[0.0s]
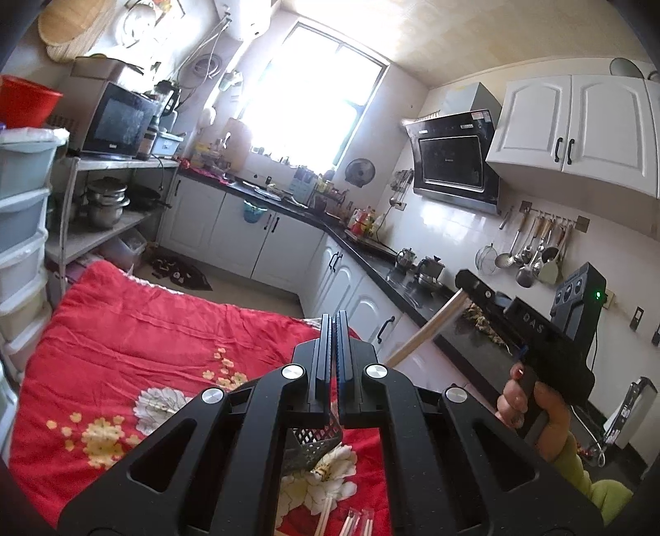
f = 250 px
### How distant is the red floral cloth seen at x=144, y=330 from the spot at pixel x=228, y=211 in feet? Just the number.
5.0

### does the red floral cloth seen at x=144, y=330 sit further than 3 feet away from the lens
no

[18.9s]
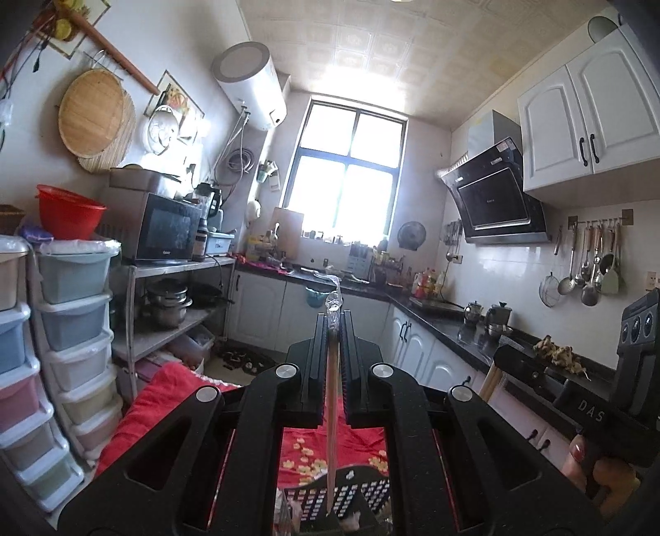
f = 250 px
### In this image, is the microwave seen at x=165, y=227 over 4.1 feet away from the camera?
no

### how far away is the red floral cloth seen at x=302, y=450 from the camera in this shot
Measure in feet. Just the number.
1.4

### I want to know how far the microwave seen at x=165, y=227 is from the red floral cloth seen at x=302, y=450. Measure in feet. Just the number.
3.1

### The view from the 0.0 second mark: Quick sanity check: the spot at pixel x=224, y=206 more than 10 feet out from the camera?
no

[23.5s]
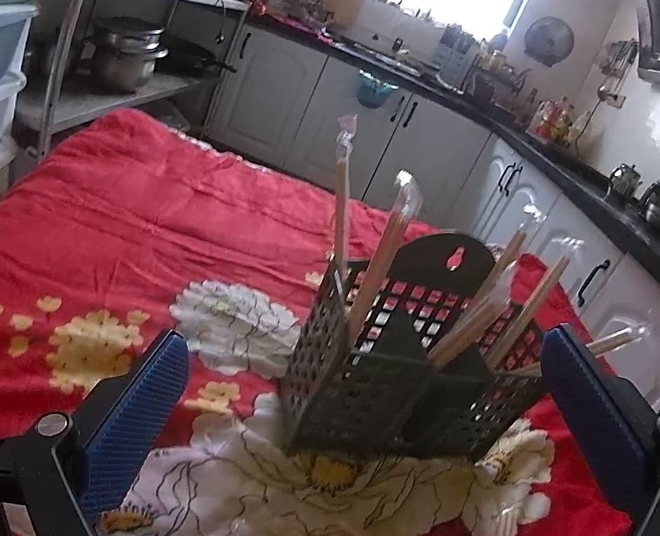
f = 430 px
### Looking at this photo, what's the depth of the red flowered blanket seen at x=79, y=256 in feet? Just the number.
1.1

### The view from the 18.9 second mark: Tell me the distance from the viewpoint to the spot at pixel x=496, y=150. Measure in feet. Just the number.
3.5

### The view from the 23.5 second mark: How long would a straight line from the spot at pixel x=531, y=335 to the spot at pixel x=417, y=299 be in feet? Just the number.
0.3

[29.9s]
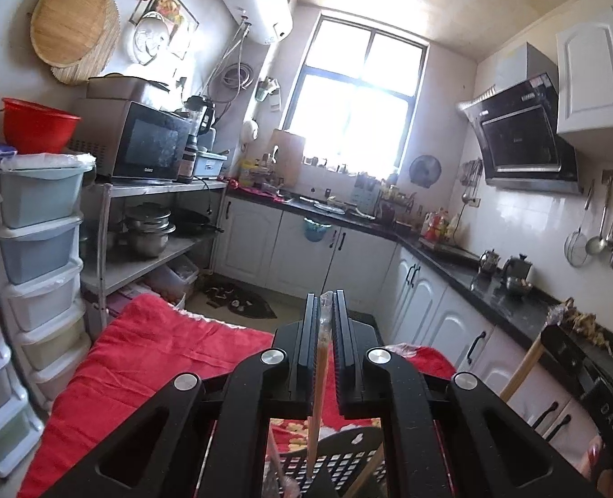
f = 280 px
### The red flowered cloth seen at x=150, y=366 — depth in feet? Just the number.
1.3

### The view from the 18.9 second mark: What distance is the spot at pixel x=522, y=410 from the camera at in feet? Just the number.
1.5

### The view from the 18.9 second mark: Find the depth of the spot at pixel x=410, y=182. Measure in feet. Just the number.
8.2

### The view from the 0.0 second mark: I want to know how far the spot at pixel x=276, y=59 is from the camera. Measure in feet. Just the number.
6.4

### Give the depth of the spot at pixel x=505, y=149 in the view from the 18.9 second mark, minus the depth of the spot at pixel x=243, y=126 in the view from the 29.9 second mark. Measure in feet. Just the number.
-3.3

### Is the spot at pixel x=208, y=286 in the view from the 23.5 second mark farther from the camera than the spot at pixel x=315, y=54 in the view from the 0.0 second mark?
no

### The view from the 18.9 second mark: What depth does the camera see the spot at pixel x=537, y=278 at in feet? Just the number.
3.5

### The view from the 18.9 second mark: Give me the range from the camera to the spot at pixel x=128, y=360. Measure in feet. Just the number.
2.3

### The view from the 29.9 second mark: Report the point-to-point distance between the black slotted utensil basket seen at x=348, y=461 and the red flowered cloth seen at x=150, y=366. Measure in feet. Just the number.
1.2

